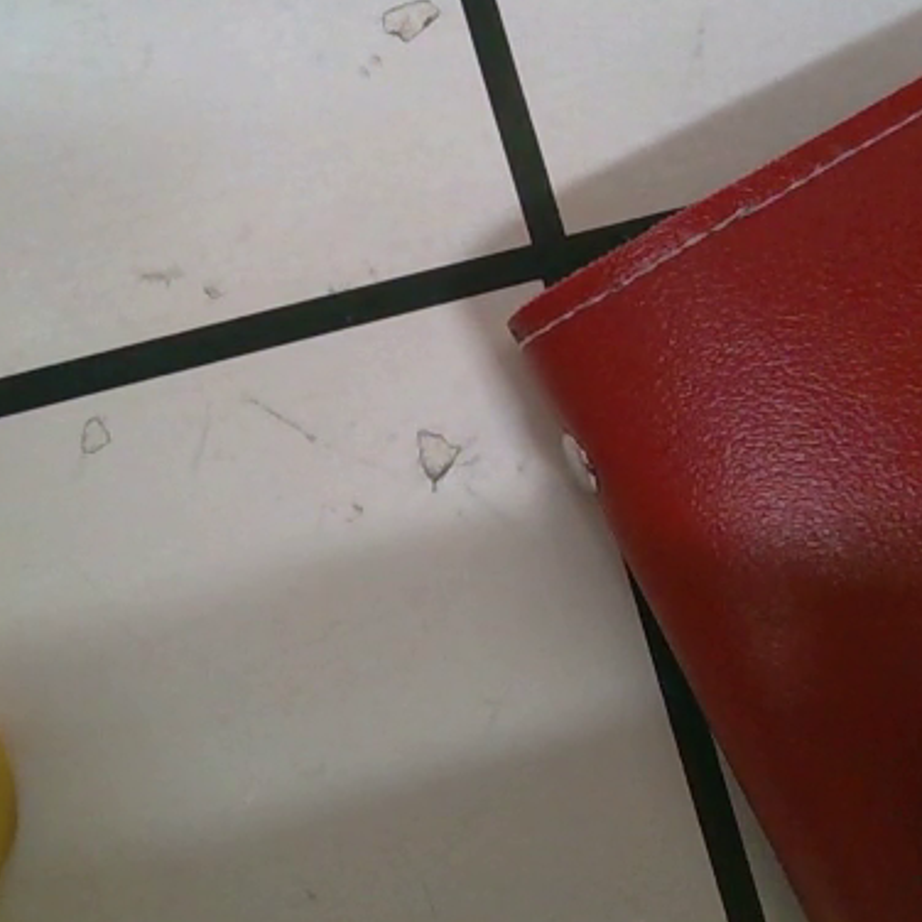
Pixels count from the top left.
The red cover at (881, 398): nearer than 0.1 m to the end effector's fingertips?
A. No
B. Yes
B. Yes

